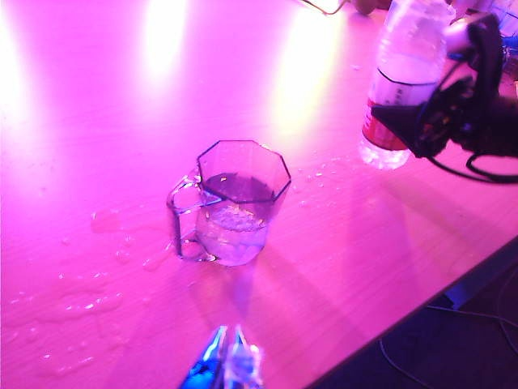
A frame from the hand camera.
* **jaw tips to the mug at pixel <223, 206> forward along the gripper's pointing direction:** 18.8 centimetres.
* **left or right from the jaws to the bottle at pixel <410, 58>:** Right.
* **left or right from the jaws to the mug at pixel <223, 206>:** Left.
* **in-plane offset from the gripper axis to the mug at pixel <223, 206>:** Left 2.6 centimetres; down 7.1 centimetres.
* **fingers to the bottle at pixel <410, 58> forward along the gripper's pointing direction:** 34.6 centimetres.
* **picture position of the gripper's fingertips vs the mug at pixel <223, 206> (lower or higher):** Lower.
